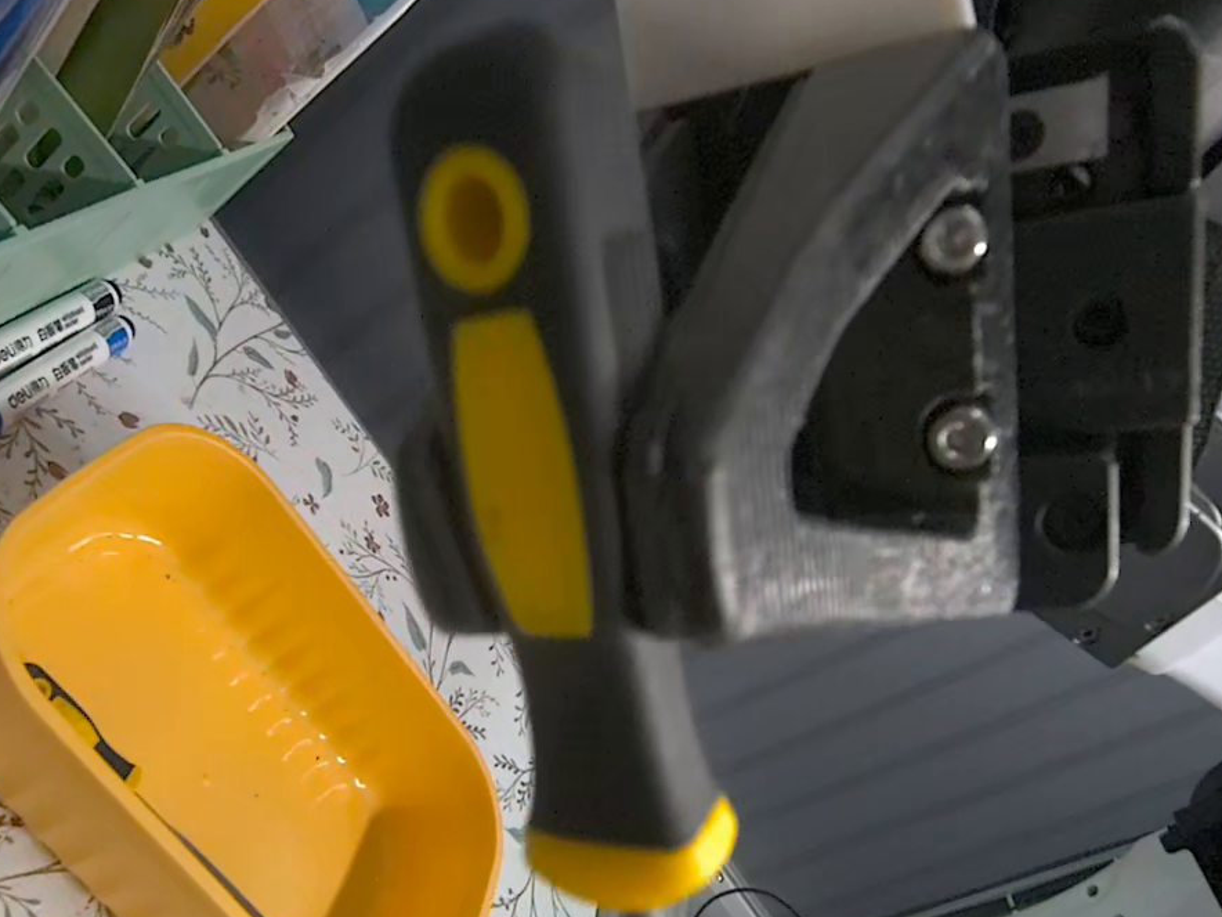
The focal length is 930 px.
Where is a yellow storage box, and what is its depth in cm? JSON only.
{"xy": [295, 845], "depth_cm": 42.2}
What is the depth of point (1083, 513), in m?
0.132
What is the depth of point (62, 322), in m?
0.420
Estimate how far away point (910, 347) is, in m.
0.105
